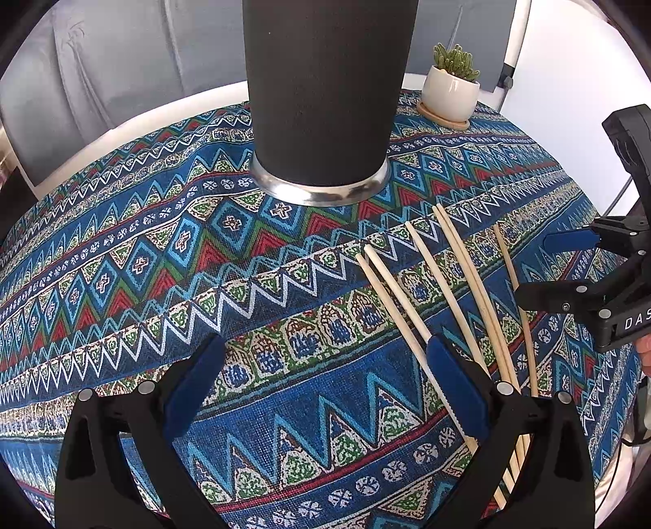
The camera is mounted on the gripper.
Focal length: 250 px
Q: From where this photo was taken, how far away is the spot at pixel <162, 86>?
(A) 26.1 cm
(B) 80.0 cm
(C) 45.7 cm
(D) 14.9 cm
A: (A) 26.1 cm
Q: The spot at pixel <372, 425> — depth?
(A) 9.9 cm
(B) 20.4 cm
A: (A) 9.9 cm
Q: The spot at pixel <196, 238> vs the spot at pixel <153, 379>: is the first one nearer the camera?
(A) Yes
(B) No
A: (B) No
Q: Who is nearer to the camera, the spot at pixel <381, 186> or the spot at pixel <348, 278>?
(A) the spot at pixel <348, 278>
(B) the spot at pixel <381, 186>
A: (A) the spot at pixel <348, 278>
Q: How far is the spot at pixel <511, 204> from where the picture was taken?
(A) 12.3 cm
(B) 29.5 cm
(C) 7.9 cm
(D) 19.0 cm
A: (D) 19.0 cm
